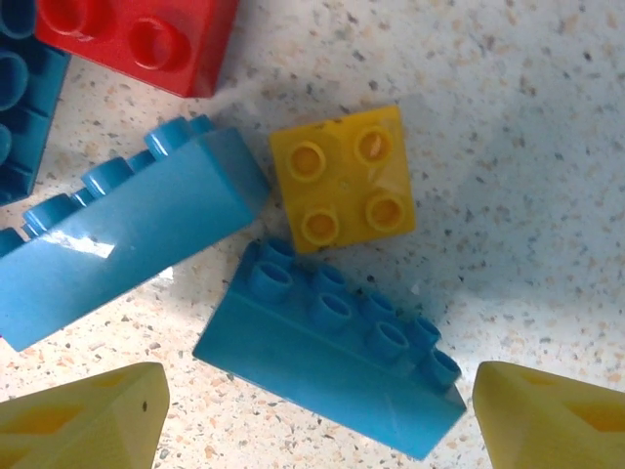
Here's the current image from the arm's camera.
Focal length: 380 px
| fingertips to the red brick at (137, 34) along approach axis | 13 mm |
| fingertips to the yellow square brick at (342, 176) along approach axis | 22 mm |
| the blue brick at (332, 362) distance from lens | 86 mm |
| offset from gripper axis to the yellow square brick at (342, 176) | 5 mm right, then 45 mm up |
